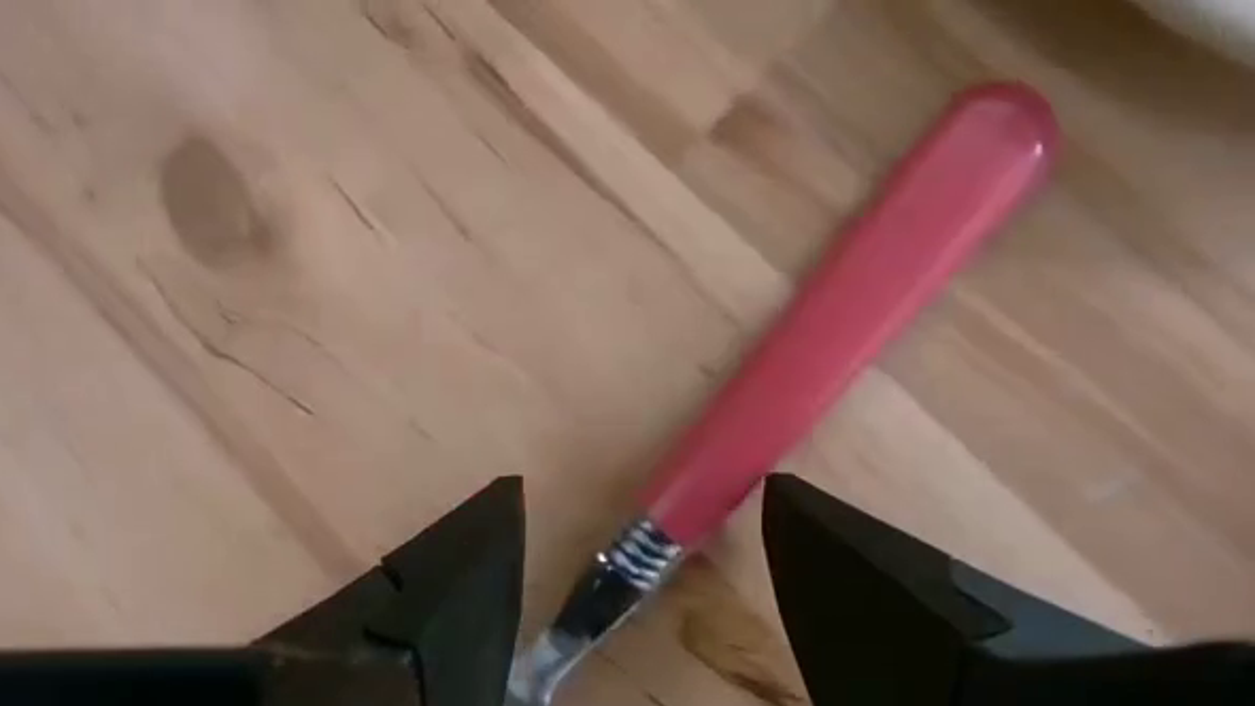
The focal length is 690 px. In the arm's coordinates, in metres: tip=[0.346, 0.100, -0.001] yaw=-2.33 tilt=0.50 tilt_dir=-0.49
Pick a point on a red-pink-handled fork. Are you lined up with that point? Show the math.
Red-pink-handled fork: at (851, 300)
Where the gripper would land: (656, 498)
Offset right in the image ≈ 0.033 m
Offset up in the image ≈ 0.032 m
Image right, in the arm's axes = (cos(yaw), sin(yaw)) = (cos(-2.33), sin(-2.33)) = (-0.688, -0.725)
Image up, in the arm's axes = (-sin(yaw), cos(yaw)) = (0.725, -0.688)
Move = offset right × image right + offset up × image up = 0.033 × (-0.688, -0.725) + 0.032 × (0.725, -0.688) = (0.000, -0.046) m
Goal = tip + move = (0.346, 0.100) + (0.000, -0.046) = (0.346, 0.054) m
Distance to move = √(0.000² + (-0.046)²) = 0.046 m
Lined up (within 0.02 m)? 0.046 ≥ 0.02, so no
